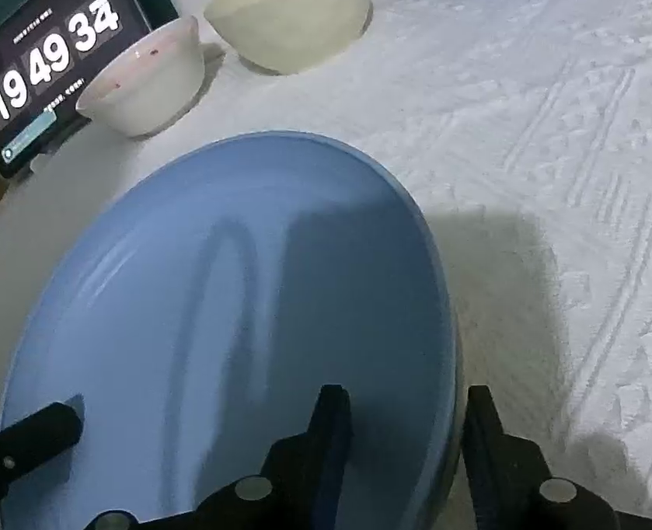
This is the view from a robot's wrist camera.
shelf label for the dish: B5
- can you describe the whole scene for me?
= a big blue dish sits on a white textured surface, with black gripper parts reaching in from the bottom and left edges. two small pale bowls are near the top, next to a dark screen showing large white digits. soft shadows fall across the dish and the surface.
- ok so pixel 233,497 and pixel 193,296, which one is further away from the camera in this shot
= pixel 193,296
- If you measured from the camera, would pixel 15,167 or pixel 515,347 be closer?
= pixel 515,347
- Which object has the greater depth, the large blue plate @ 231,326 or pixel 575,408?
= large blue plate @ 231,326
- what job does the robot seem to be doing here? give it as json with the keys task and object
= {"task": "grasping or handling a dish by its rim", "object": "blue dish"}
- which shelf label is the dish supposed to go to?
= the dish should go to shelf B5.
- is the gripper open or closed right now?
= open, with fingers apart
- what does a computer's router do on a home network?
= it passes data between the devices at home and the internet.
